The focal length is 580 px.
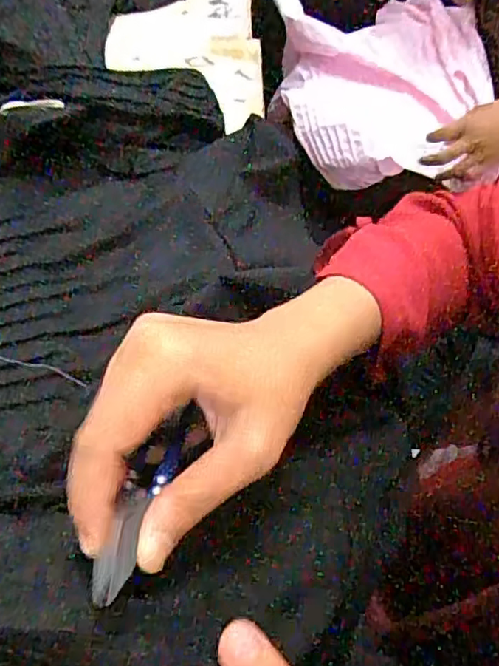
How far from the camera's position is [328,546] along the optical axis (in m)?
0.323

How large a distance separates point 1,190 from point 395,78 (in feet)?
2.341

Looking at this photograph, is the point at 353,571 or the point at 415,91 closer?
the point at 353,571

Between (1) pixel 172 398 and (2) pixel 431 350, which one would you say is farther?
(2) pixel 431 350

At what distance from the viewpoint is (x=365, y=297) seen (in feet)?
0.990

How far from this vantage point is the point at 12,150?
0.442 meters

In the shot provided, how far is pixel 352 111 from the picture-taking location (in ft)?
2.898

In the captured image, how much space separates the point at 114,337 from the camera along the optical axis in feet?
1.198

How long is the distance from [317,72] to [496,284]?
82.4 cm

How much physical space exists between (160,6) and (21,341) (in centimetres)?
51.3

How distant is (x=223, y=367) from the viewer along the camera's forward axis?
22.0 cm

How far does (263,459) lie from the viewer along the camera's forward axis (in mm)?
221

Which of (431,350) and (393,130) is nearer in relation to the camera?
(431,350)

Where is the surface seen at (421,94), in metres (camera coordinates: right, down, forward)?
(0.272, -0.374, 0.904)

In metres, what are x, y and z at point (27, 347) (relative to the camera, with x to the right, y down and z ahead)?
(-0.128, 0.009, 0.355)

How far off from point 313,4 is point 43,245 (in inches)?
35.59

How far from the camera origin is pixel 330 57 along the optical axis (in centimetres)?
98.5

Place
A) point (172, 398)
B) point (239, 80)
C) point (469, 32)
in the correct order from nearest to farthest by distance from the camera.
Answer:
point (172, 398), point (239, 80), point (469, 32)

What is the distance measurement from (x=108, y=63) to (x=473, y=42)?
0.632 metres

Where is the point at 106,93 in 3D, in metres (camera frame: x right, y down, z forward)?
(-0.120, -0.203, 0.517)

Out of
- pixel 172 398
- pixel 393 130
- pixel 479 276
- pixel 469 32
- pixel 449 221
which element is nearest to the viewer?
pixel 172 398

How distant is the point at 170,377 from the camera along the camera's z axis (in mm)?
211

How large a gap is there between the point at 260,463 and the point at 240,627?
6.0cm
